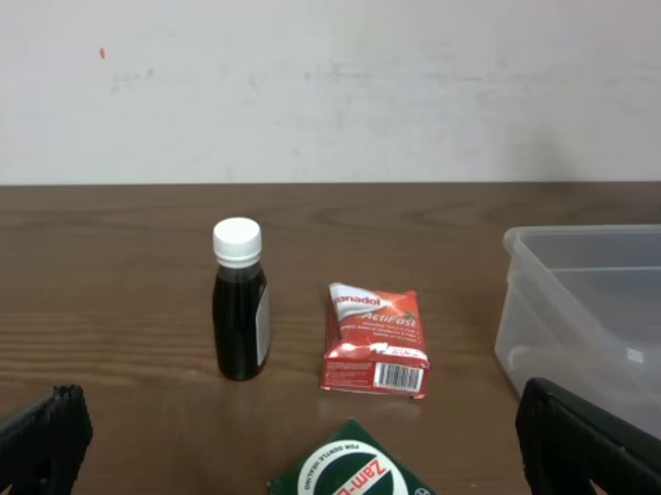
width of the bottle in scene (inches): 1.4
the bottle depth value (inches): 11.5
